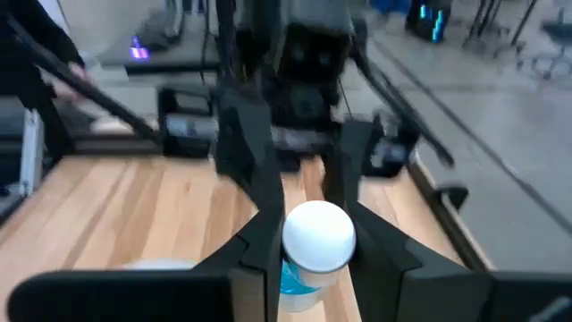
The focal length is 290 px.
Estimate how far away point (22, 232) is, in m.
0.452
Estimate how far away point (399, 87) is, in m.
3.076
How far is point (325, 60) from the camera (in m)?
0.193
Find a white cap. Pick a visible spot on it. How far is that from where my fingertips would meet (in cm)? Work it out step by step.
Where the fingertips would meet: pixel (314, 211), depth ≈ 10.9 cm
White cap: pixel (318, 232), depth ≈ 8.9 cm
Ahead = object depth − fingertip depth = 8.9 − 10.9 = -2.0 cm
Right of the fingertips ≈ -0.1 cm
Down from the fingertips ≈ 0.3 cm
Total distance = √(ahead² + right² + down²) = √((-2.0)² + (-0.1)² + 0.3²) = 2.0 cm
